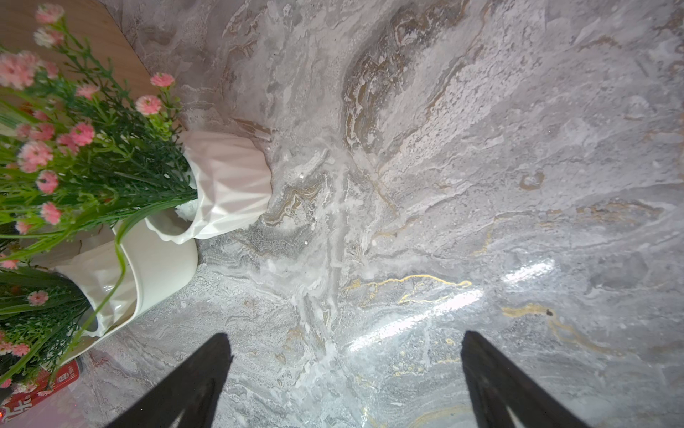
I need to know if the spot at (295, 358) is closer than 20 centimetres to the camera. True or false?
false
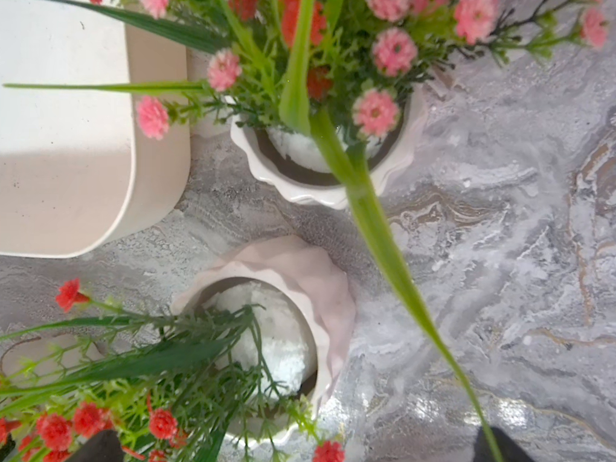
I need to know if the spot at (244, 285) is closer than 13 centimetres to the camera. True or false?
false
